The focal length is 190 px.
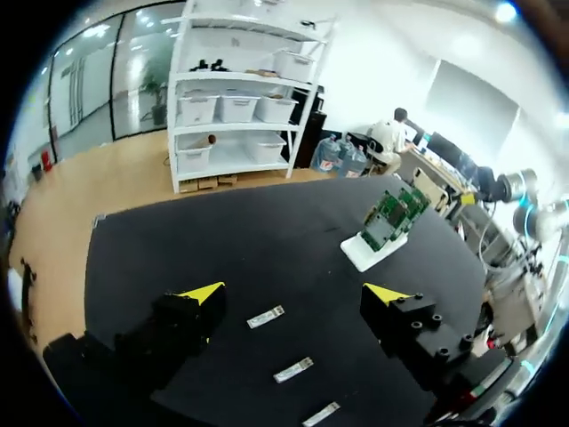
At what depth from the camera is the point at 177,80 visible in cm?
80.4

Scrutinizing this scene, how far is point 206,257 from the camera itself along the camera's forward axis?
29.3 cm

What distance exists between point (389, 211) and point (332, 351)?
0.856 ft

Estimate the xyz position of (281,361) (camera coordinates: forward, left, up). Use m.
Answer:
(0.203, 0.016, -0.200)

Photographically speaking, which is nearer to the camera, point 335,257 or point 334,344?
point 334,344

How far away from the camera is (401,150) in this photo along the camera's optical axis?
2062mm

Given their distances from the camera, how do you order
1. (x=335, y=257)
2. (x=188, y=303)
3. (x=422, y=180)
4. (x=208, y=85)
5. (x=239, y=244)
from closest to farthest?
(x=188, y=303)
(x=239, y=244)
(x=335, y=257)
(x=208, y=85)
(x=422, y=180)

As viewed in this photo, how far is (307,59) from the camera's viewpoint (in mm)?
1058

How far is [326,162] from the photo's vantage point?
2139mm

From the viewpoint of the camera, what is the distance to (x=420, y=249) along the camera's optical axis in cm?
45.8

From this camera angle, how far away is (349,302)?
0.979 ft

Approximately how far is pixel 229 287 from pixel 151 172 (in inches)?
75.48

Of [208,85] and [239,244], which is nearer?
[239,244]

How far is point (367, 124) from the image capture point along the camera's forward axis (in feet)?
8.518

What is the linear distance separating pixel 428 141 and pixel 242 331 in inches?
130.35

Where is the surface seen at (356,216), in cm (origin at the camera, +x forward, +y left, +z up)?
(49.0, -17.1, 0.3)

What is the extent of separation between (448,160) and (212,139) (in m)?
3.138

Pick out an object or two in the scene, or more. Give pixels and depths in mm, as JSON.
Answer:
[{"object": "modules", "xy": [267, 317], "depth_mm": 246}]
